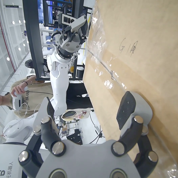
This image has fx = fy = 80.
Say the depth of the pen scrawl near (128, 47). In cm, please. 10.0 cm
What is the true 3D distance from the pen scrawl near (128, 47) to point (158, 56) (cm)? 3.7 cm
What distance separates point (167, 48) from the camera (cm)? 6.9 cm
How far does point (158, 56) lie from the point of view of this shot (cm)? 7.7 cm
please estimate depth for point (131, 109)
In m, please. 0.085 m
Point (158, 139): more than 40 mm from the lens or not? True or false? true
